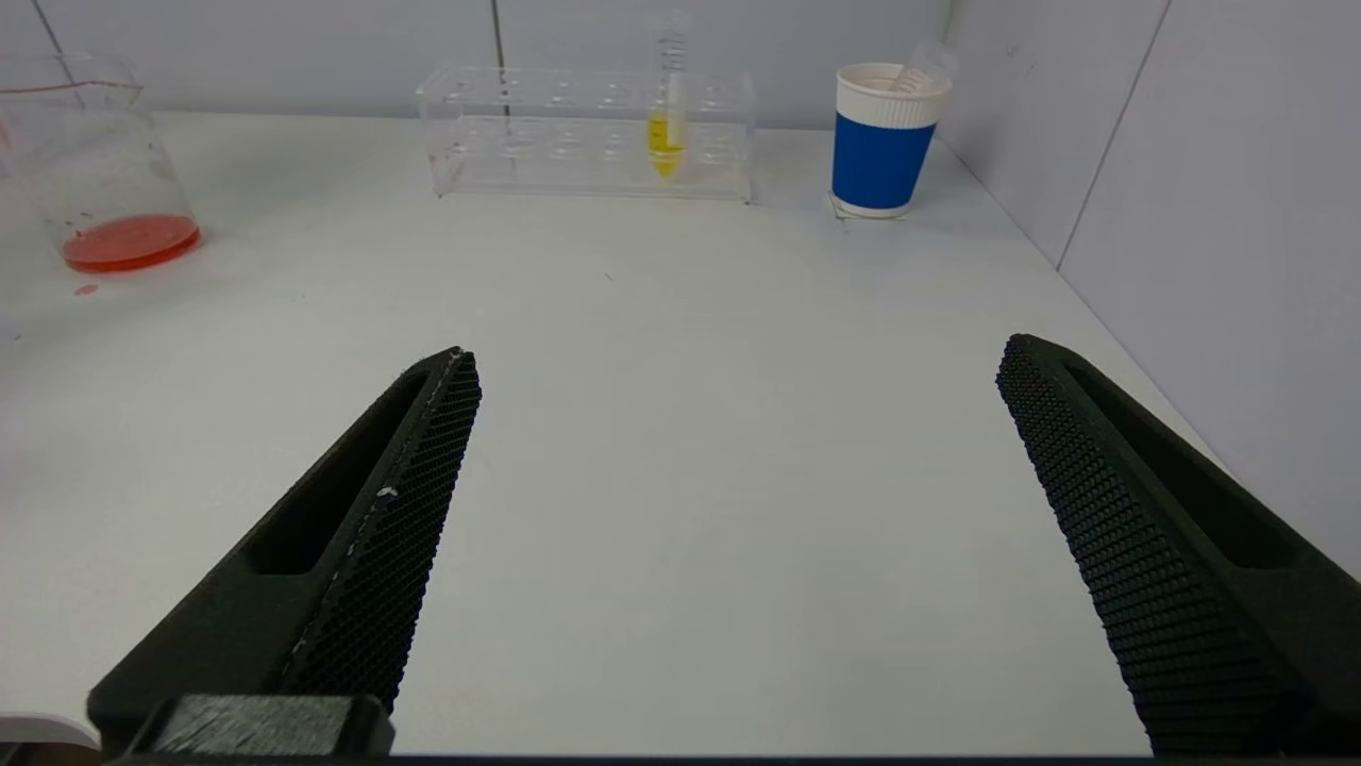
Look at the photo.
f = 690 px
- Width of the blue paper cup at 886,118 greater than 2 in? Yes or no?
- yes
